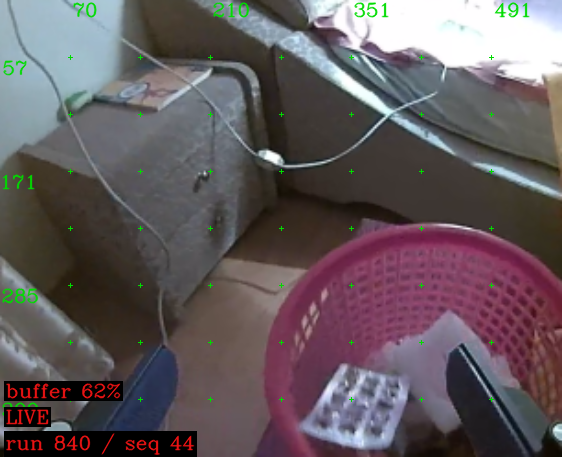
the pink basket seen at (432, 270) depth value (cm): 28.7
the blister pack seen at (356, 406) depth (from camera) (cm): 24.0
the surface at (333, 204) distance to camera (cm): 111.9
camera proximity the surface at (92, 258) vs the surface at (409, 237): surface at (409, 237)
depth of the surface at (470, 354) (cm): 9.8
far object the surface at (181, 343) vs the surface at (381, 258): surface at (181, 343)
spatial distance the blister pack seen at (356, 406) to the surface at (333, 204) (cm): 90.2
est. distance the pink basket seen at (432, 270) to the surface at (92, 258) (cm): 81.2
